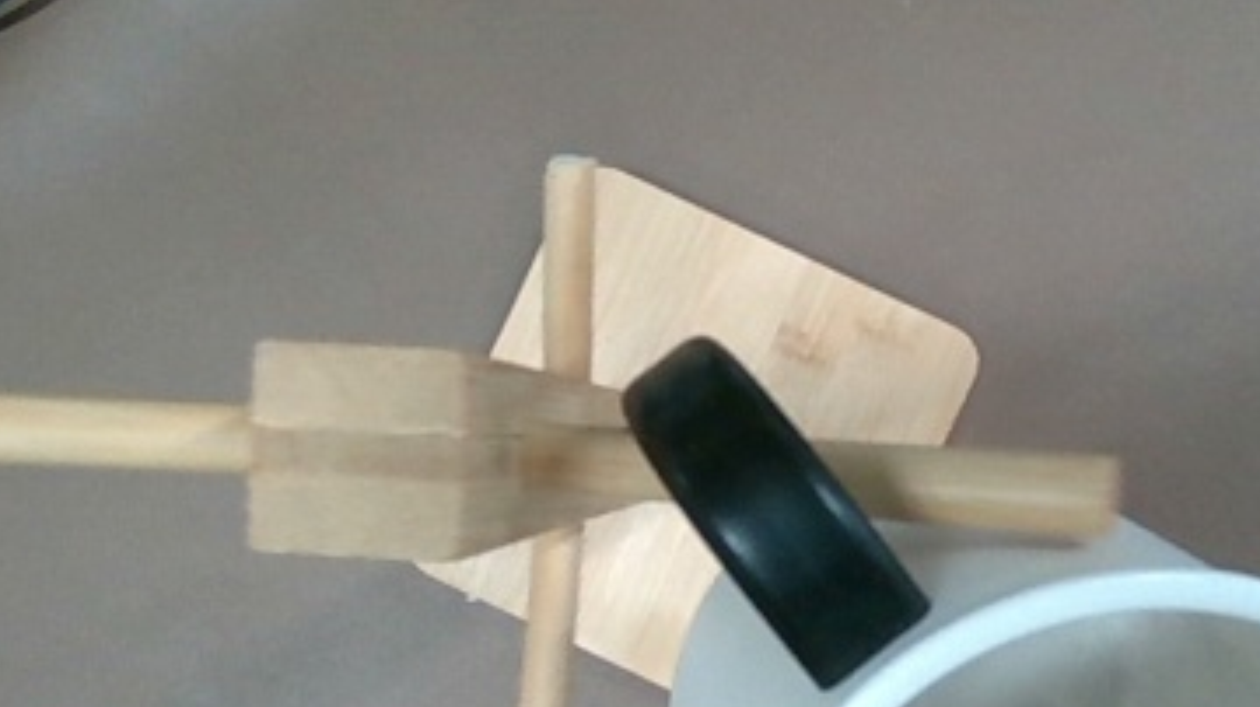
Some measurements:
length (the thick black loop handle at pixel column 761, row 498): 42 millimetres
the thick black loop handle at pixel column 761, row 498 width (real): 16 millimetres
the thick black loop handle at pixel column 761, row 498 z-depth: 153 millimetres
